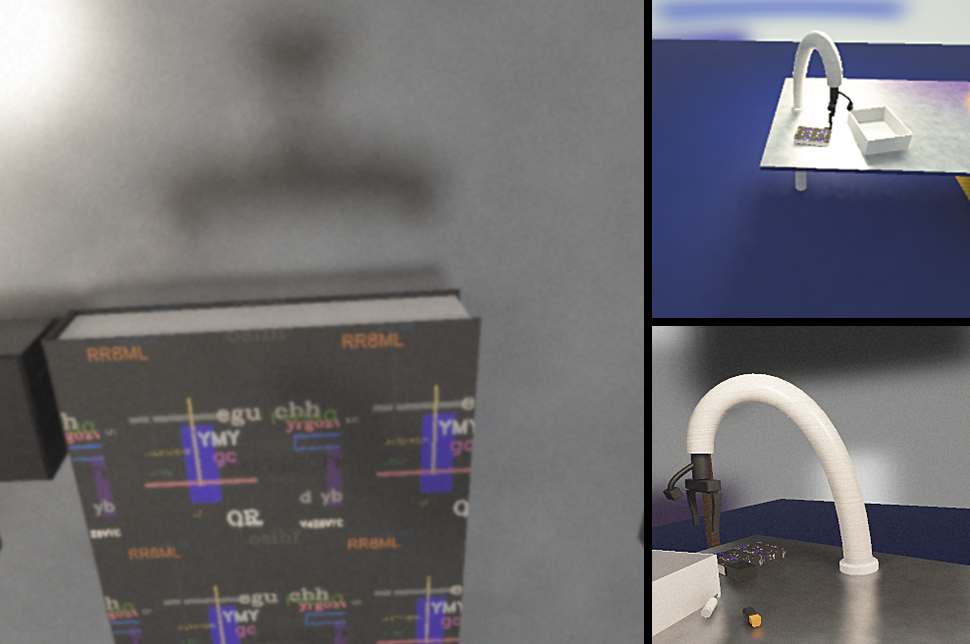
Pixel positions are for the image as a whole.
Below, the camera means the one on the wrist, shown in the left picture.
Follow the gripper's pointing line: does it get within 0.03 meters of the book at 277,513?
No
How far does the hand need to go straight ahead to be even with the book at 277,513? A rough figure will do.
3 inches
